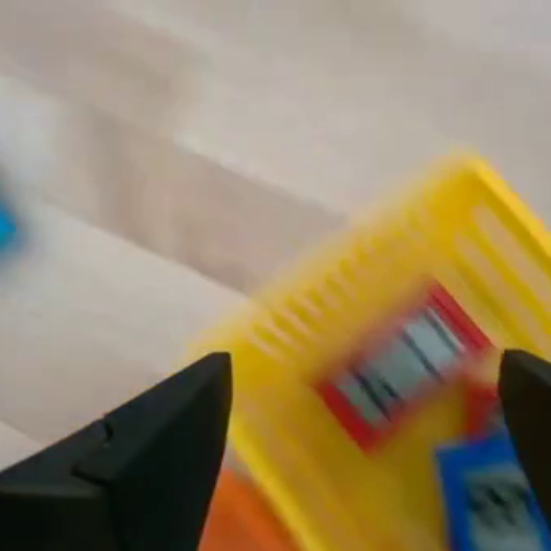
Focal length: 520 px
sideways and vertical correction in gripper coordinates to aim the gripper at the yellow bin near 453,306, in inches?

The gripper should go 1.6in to the right and 0.9in down.

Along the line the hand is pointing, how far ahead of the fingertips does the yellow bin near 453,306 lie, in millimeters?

Roughly 91mm.

